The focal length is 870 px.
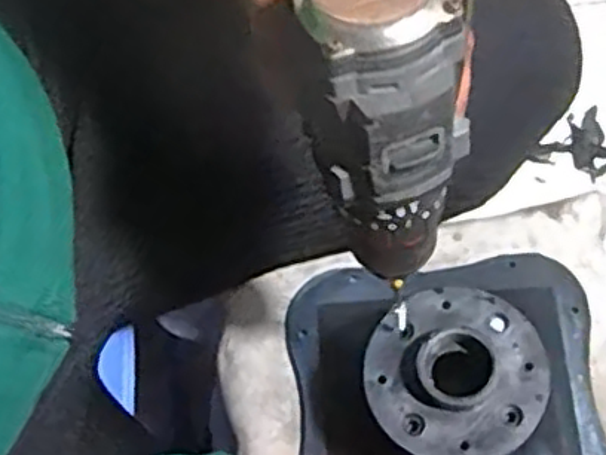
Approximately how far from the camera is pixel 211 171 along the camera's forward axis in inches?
19.49

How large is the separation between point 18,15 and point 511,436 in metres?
0.33

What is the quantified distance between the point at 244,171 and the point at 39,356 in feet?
0.53

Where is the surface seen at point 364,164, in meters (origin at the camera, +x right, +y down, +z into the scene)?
(0.021, -0.021, 0.296)

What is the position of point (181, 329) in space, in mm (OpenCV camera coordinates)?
(-84, 71, 606)

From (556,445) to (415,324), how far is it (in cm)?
12.2

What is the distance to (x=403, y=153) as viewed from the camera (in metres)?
0.29

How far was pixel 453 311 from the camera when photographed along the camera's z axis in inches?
18.57

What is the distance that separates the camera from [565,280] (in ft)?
1.79

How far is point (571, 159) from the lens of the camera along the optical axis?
0.87 m

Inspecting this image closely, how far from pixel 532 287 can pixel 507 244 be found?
0.120 feet

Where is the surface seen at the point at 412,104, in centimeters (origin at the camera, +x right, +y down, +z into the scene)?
(3.5, -3.9, 27.8)

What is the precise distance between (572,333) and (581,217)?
0.08m

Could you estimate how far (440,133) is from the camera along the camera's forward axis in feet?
0.97

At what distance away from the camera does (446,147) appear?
30.3 centimetres

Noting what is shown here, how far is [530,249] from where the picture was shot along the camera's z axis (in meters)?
0.56

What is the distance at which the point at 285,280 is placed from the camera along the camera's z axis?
0.56 m

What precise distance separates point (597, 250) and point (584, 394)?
0.10 m
